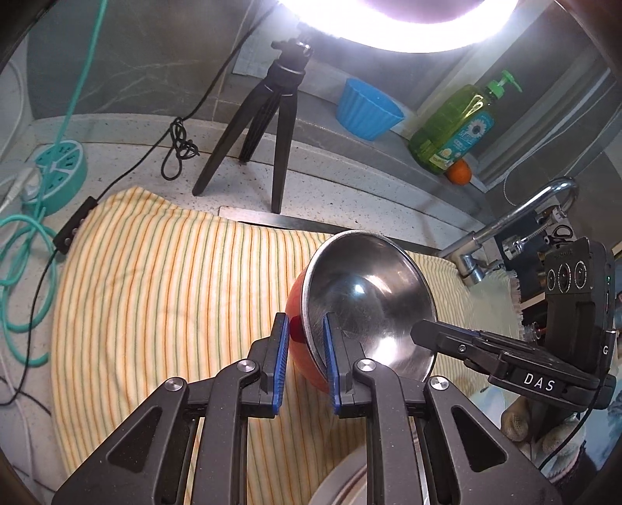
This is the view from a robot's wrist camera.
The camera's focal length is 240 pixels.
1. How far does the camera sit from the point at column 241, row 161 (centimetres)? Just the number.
32.7
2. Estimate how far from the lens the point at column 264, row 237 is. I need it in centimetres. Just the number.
25.1
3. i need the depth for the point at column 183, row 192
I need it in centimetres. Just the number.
26.4
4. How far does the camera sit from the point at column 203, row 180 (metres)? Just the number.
0.252
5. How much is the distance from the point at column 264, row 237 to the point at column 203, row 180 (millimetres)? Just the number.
103
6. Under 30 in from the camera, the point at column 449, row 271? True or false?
True
